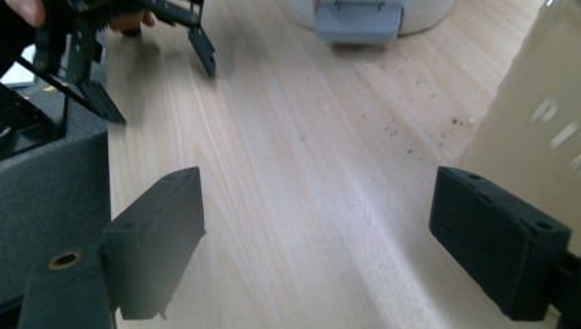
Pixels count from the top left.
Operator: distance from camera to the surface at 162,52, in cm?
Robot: 30.3 centimetres
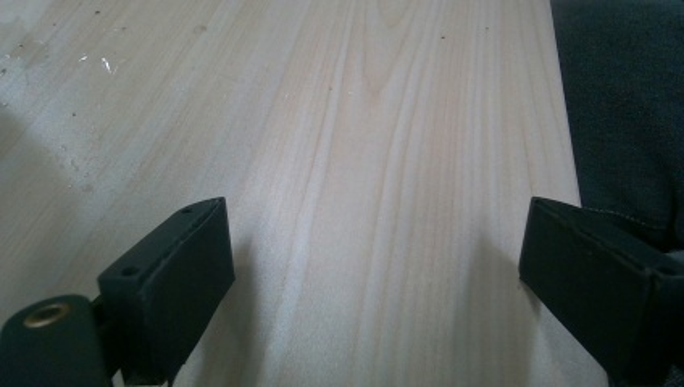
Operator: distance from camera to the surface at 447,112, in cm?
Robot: 13.1 centimetres
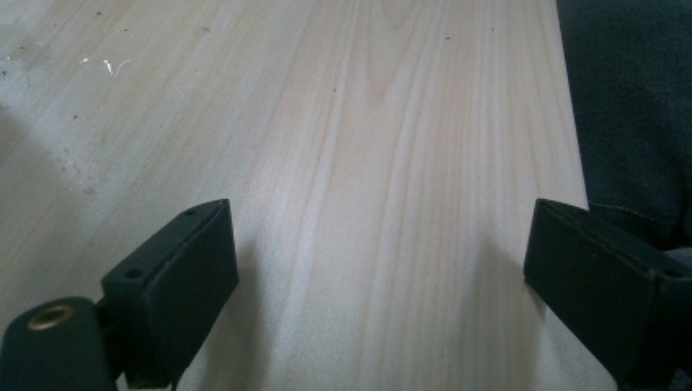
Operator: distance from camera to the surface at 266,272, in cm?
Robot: 10.2 centimetres
